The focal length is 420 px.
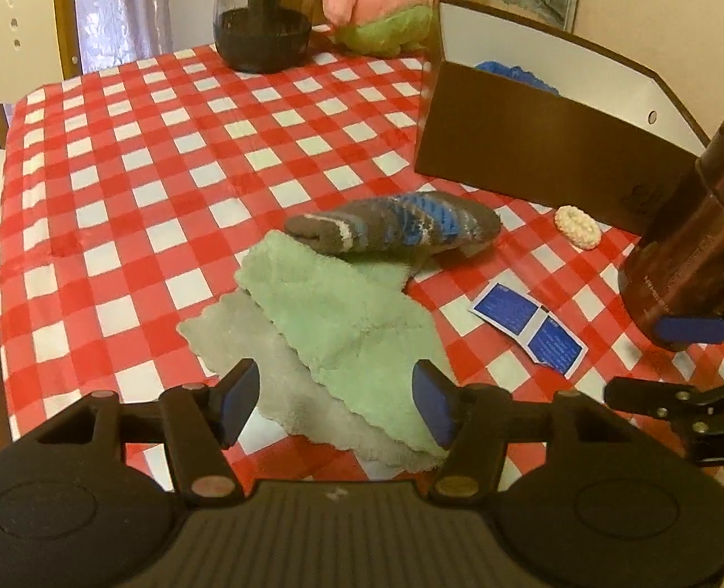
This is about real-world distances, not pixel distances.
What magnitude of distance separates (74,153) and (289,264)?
0.937ft

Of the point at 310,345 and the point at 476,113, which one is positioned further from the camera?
the point at 476,113

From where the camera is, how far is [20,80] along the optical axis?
61.5cm

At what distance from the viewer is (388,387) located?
0.795 feet

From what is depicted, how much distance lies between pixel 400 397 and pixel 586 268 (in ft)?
0.742

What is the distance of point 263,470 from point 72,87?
1.677ft

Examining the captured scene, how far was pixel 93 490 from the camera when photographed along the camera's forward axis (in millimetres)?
52

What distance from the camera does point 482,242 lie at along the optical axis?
294 millimetres

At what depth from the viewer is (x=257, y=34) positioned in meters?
0.406

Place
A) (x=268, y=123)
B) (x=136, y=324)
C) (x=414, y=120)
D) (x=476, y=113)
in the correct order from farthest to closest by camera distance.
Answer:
(x=414, y=120) > (x=268, y=123) > (x=476, y=113) > (x=136, y=324)

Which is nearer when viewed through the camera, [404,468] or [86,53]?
[404,468]

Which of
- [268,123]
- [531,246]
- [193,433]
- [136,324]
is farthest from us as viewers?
[268,123]

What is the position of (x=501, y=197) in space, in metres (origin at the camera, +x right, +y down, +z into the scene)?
(0.135, -0.091, 0.380)

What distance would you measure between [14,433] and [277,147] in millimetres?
331

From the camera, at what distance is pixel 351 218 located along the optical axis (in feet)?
0.831

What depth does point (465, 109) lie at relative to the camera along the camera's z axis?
31.2 centimetres

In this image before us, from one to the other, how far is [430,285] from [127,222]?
0.804ft

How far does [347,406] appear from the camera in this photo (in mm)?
236

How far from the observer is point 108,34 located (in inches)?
37.51

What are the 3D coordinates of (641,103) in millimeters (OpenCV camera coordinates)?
(414, -267, 461)

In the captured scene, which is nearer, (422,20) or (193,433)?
(193,433)

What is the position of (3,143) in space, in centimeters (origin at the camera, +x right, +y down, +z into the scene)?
(-97.0, -39.2, 76.2)

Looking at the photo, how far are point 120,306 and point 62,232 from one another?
101 millimetres
